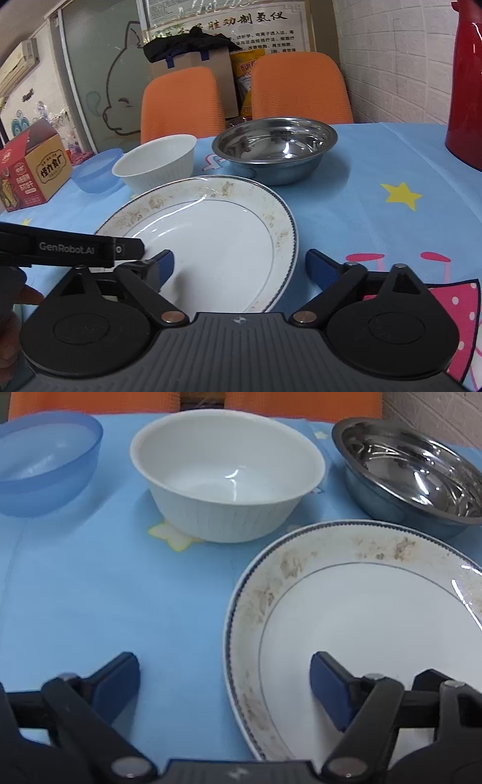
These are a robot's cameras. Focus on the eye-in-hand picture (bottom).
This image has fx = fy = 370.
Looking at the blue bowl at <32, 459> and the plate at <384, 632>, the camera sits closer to the plate.
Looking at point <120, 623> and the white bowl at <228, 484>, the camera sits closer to point <120, 623>.
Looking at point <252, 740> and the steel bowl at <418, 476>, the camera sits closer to point <252, 740>.
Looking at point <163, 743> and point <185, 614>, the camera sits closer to point <163, 743>.
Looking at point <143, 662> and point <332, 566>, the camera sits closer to point <143, 662>.
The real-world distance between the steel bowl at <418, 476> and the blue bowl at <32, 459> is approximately 12.1 inches.
